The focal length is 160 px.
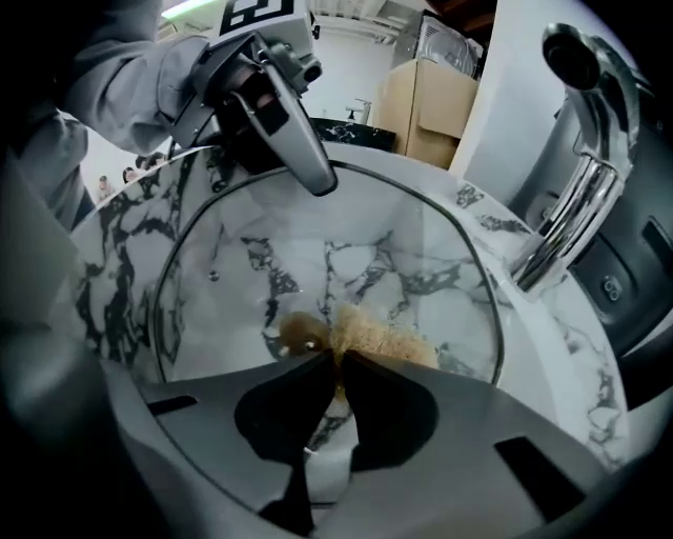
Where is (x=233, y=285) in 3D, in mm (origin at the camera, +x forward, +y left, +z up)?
(204, 153, -20)

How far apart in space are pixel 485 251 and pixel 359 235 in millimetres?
211

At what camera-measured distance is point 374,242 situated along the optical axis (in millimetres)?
319

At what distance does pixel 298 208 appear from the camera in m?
0.247

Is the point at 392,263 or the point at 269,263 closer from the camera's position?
the point at 269,263

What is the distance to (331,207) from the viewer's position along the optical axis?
0.825ft

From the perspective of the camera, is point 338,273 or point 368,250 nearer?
point 338,273

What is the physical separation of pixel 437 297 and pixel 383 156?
0.205 m

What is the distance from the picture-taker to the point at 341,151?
0.185 m

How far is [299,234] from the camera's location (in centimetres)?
28.6

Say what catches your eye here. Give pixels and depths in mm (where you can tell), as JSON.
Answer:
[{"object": "glass pot lid", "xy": [347, 253]}, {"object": "tan sponge", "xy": [369, 335], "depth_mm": 117}, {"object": "chrome faucet", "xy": [572, 200]}]

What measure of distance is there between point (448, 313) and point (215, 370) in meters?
0.269

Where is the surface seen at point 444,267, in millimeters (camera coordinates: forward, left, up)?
(167, -123, 5)

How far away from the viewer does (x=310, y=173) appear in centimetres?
10.5

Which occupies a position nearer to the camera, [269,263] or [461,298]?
[461,298]

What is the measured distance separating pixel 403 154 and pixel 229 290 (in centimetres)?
70.7

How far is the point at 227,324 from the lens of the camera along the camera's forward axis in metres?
0.167

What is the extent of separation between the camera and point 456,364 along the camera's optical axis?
0.134 m
